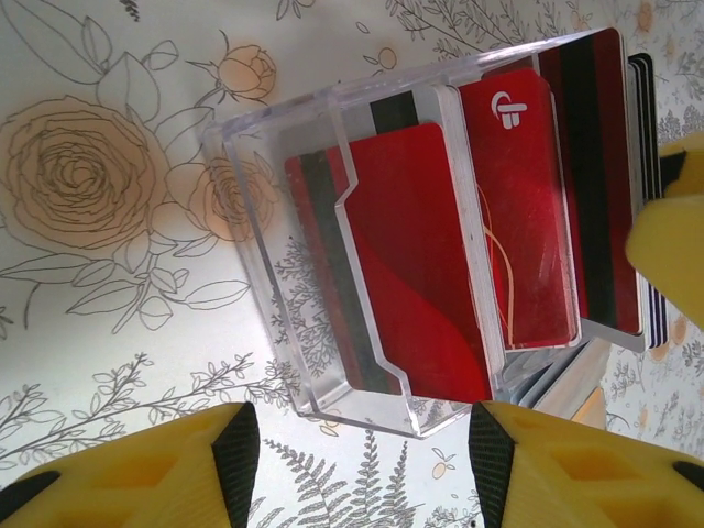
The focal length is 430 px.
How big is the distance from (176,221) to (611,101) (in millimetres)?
123

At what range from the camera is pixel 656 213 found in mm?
94

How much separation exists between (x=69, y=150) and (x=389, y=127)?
83 millimetres

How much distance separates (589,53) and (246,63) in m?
0.098

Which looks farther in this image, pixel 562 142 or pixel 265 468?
pixel 265 468

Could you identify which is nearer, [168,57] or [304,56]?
[168,57]

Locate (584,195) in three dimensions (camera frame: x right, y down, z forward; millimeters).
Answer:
(66, -20, 123)

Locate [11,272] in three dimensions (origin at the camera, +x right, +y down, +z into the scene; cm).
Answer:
(-8.5, 0.2, 10.5)

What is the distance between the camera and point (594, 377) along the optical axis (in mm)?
246

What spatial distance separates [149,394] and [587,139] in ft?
0.475

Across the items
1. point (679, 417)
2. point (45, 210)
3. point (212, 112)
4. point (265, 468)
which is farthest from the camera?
point (679, 417)

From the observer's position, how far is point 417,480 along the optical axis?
19.7cm

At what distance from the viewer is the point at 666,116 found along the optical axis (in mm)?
314

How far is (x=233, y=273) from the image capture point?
13.8 cm

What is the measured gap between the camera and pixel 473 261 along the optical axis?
11.7cm

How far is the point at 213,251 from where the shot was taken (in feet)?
0.438

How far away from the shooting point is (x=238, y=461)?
0.262 feet
